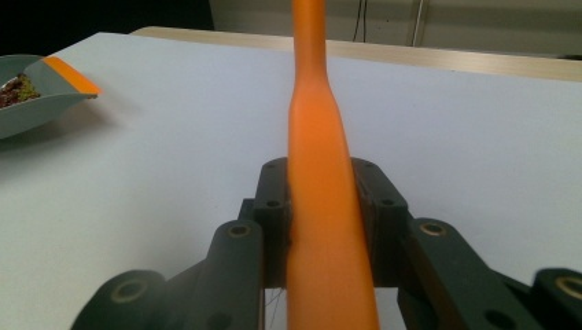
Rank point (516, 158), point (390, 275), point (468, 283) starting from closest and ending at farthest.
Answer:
point (468, 283) < point (390, 275) < point (516, 158)

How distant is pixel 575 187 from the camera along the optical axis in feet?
0.64

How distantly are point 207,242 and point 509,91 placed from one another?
305mm

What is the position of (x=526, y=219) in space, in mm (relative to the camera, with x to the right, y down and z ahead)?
(146, 34, 183)

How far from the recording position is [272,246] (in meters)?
0.08

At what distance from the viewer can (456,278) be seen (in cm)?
5.4

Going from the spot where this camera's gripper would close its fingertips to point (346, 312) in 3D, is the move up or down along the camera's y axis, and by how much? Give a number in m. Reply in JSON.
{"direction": "down", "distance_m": 0.027}

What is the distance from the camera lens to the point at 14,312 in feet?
0.56

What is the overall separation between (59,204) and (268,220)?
23.3 cm

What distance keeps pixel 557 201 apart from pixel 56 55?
652 millimetres

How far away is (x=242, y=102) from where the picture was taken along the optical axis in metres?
0.32

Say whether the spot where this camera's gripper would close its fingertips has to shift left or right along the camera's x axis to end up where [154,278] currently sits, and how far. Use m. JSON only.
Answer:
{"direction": "left", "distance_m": 0.036}

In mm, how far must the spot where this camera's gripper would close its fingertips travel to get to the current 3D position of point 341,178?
20

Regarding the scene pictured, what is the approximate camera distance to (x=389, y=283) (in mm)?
80

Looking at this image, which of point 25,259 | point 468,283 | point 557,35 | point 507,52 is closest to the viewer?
point 468,283

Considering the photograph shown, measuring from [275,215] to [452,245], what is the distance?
4.1 cm

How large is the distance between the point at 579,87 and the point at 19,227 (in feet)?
1.60

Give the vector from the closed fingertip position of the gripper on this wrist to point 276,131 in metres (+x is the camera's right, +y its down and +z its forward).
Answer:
(-0.022, -0.037, 0.161)

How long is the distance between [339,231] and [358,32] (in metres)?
1.42

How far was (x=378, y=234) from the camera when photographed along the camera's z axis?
0.252ft

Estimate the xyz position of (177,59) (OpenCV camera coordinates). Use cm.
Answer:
(-15.9, -14.7, 42.0)

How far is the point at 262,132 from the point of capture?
274 millimetres

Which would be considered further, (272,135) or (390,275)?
(272,135)

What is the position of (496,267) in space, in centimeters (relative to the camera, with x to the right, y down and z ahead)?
(11.3, 5.7, 16.3)

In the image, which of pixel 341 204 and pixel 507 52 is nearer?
pixel 341 204

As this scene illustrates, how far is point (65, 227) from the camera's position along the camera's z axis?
21.2 cm
